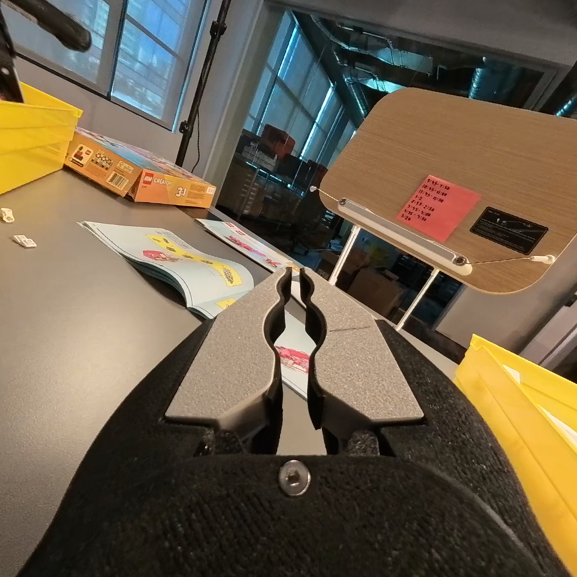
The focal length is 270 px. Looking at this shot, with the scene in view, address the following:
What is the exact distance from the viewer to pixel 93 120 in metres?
2.612

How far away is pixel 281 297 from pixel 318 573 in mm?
80

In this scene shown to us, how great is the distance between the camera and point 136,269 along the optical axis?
0.989 ft

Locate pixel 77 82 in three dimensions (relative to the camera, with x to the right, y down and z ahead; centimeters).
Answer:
(-182.1, -177.6, 239.5)

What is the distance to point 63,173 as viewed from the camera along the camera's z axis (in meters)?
0.463

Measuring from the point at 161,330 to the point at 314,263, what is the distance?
383.0cm

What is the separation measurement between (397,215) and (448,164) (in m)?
0.098

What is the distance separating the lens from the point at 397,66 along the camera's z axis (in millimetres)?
3503

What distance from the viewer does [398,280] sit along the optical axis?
3.953 m

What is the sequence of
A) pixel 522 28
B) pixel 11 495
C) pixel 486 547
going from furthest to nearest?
pixel 522 28
pixel 11 495
pixel 486 547

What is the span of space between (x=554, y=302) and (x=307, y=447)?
4.268 m

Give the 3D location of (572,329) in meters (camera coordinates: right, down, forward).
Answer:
(3.254, 0.474, 2.946)

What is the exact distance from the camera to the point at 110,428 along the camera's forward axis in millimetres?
63

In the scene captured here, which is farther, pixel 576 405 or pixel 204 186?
pixel 204 186

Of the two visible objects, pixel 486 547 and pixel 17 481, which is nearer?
pixel 486 547

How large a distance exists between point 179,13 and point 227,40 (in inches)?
19.41

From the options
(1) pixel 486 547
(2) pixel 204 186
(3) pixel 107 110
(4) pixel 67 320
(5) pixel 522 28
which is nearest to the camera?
(1) pixel 486 547

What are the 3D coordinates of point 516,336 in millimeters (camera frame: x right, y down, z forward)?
(2881, 610, 3269)

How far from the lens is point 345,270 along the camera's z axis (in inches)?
117.62

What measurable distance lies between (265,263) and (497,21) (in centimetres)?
301.7

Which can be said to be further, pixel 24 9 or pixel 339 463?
pixel 24 9

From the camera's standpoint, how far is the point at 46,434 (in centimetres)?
13.3

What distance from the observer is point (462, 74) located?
124.39 inches
